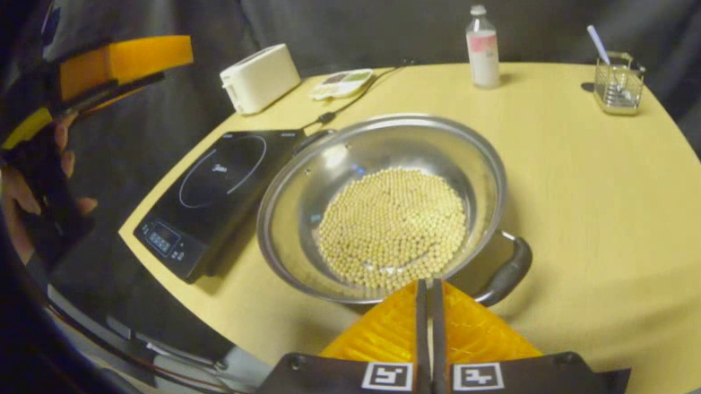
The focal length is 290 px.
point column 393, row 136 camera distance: 37.7 cm
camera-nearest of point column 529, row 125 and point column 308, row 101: Point column 529, row 125
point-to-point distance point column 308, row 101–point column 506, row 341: 73.2 cm
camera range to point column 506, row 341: 8.5 cm
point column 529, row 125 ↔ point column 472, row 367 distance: 44.8 cm
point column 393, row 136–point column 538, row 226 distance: 22.6 cm
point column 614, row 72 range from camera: 27.0 cm
